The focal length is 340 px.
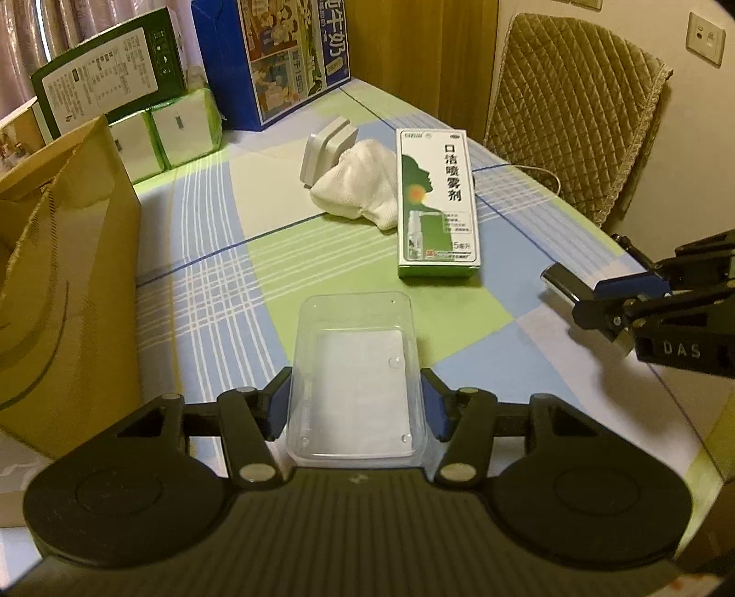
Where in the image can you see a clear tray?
(356, 372)

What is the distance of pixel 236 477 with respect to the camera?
0.058m

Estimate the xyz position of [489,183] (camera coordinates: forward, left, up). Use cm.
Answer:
(33.3, -13.9, 11.4)

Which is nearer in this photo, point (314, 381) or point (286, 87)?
point (314, 381)

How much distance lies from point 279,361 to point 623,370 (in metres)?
0.235

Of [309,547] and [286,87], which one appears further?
[286,87]

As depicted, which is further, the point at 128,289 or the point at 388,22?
the point at 388,22

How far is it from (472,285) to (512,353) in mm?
61

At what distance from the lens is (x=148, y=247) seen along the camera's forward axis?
29.4 centimetres

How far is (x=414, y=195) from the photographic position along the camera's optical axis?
0.232m

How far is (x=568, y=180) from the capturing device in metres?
0.651

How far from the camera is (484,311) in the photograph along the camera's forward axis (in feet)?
0.739

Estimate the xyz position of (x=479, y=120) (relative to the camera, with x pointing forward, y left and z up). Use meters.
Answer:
(0.892, -0.362, 0.512)

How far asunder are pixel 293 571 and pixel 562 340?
224 millimetres

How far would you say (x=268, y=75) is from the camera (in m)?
0.410

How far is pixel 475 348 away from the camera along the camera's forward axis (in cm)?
20.6

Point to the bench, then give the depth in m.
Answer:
(207, 276), 0.264 m

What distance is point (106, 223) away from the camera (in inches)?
8.63

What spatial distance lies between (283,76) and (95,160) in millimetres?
328
